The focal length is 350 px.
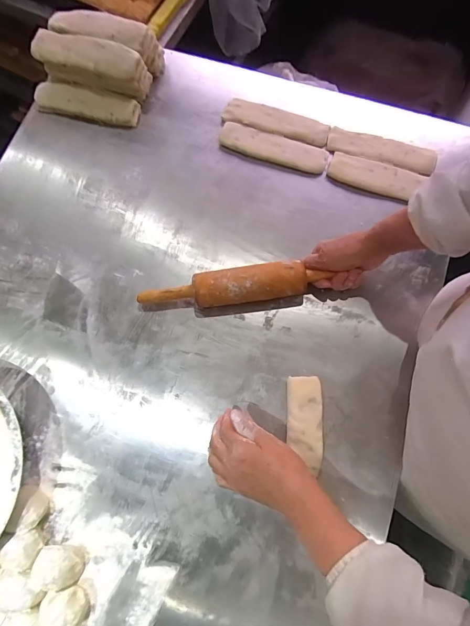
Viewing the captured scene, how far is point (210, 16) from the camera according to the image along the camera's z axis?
0.83 metres

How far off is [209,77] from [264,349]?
21.27 inches

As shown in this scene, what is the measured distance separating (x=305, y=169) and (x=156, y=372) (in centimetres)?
43.0

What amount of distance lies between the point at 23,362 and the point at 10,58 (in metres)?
1.18

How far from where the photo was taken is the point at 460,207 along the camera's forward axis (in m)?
0.35

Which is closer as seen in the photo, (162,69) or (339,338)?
(339,338)

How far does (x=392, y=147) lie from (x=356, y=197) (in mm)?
117

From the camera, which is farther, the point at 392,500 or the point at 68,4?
the point at 68,4

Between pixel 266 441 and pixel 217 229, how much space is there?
40.0cm

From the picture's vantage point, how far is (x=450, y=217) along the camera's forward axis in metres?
0.36

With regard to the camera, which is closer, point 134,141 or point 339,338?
point 339,338

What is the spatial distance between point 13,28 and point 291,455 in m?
1.48

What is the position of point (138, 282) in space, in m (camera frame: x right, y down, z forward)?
(-0.159, -0.051, 0.579)

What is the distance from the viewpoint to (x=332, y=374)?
531mm

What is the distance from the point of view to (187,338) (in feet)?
1.81

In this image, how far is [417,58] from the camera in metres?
1.13

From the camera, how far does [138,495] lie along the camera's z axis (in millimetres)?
499

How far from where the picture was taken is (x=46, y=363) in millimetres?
548

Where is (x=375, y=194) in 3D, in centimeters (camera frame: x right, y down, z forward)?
(24.2, -20.5, 60.5)

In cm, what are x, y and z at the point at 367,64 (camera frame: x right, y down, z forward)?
(45.7, -85.6, 120.6)

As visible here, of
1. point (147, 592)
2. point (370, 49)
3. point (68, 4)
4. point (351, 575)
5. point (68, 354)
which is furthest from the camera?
point (370, 49)

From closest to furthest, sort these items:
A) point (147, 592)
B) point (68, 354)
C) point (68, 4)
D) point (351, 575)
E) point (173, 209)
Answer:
point (351, 575) → point (147, 592) → point (68, 354) → point (173, 209) → point (68, 4)

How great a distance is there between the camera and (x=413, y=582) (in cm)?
30.4
